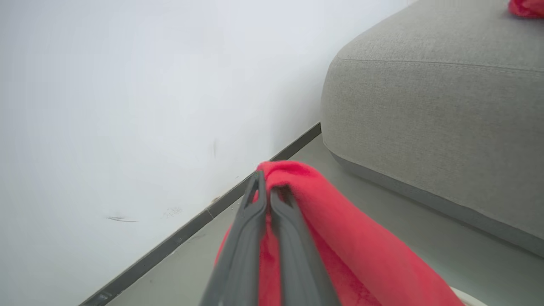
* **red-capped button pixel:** no red-capped button in view
* **the white wall seen at [128, 106] distance from viewpoint:** 40.8 cm
* **extra depth of pixel [79, 186] over the seat seen at [425, 119]:** 8.3 cm
